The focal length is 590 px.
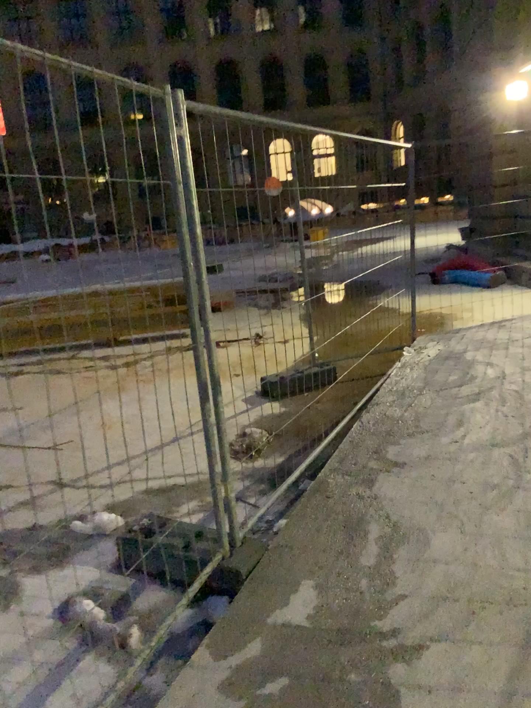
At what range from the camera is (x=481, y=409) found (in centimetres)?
365

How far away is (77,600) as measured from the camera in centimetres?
230

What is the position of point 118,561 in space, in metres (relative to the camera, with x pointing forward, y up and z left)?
(2.62, -0.96, 0.65)

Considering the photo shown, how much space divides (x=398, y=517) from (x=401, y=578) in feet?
1.38

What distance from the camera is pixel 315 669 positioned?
1867 millimetres

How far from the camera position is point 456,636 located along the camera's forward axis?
194cm

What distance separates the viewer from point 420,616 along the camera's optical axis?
204 cm

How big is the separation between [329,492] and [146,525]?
902mm

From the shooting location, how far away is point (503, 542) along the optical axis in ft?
7.75

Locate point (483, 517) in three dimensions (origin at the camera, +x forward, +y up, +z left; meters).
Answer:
(2.55, -0.74, -0.95)

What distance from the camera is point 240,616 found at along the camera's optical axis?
85.0 inches

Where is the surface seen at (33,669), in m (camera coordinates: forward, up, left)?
(2.06, -1.13, 0.81)

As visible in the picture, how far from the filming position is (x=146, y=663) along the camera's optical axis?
1.99 metres

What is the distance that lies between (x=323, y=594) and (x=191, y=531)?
73 cm

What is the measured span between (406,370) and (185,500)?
2.14 m

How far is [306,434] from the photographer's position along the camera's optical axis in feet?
10.8
